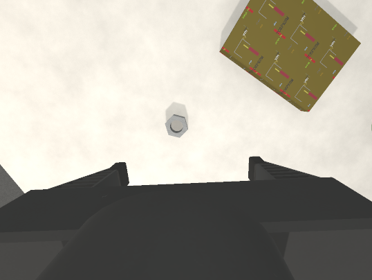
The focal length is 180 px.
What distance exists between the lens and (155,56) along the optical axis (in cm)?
33.7

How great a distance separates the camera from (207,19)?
1.055ft

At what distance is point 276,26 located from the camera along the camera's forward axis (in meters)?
0.300

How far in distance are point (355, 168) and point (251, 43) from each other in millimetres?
358

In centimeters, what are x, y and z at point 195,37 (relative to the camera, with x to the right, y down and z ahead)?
(2.0, -17.9, 32.8)

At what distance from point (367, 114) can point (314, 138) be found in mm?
115

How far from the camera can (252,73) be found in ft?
1.075

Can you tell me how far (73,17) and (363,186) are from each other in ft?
2.227

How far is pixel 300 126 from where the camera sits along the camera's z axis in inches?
14.20

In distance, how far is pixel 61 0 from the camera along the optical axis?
32.1cm

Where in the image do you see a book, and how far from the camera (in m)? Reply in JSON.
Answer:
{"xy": [289, 43], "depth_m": 0.305}

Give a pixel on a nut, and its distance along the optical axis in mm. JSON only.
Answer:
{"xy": [176, 132], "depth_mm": 349}

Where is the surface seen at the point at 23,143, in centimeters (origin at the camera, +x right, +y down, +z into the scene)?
(-31.6, 0.9, 37.7)

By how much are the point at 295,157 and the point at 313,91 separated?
0.138m

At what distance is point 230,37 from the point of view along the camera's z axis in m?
0.305

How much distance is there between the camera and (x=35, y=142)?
0.376 m
